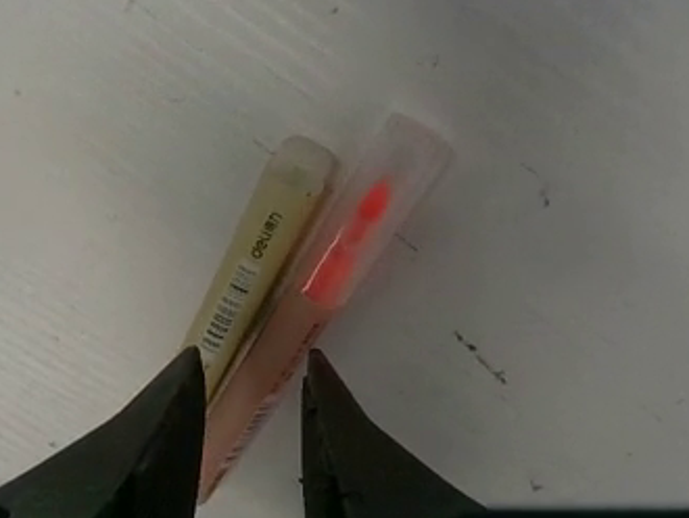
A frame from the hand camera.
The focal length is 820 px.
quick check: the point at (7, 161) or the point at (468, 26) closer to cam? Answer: the point at (468, 26)
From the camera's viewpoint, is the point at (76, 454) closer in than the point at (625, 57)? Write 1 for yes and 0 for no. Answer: 1
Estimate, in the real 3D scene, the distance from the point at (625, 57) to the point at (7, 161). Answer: ~122 millimeters
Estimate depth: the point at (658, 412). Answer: ~167 millimeters
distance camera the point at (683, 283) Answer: ~151 millimeters
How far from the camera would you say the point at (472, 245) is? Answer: ~156 millimeters
